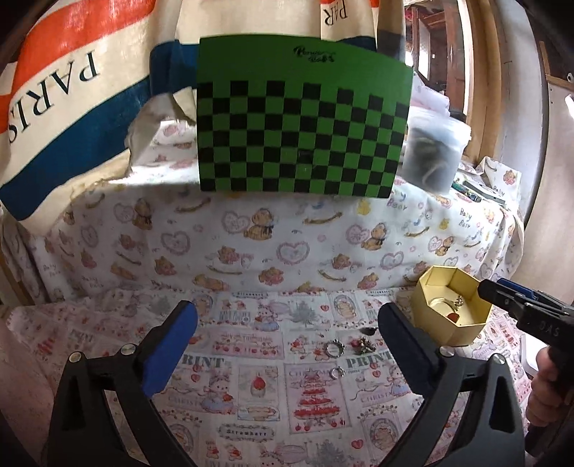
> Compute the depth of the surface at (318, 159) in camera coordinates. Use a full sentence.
The surface at (318, 159) lies at roughly 16.8 centimetres from the camera.
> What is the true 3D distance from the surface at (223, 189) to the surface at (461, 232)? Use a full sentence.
Measured in 3D, the distance from the surface at (223, 189) to the surface at (461, 232) is 31.6 centimetres.
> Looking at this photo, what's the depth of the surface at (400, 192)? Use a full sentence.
From the lens, the surface at (400, 192) is about 21.7 centimetres away.
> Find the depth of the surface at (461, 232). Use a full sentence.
The estimated depth of the surface at (461, 232) from the camera is 24.5 centimetres.
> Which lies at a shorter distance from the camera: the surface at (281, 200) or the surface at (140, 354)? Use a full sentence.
Out of the surface at (281, 200) and the surface at (140, 354), closest to the camera is the surface at (140, 354).
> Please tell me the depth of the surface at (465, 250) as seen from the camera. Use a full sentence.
The picture puts the surface at (465, 250) at a depth of 26.9 centimetres.
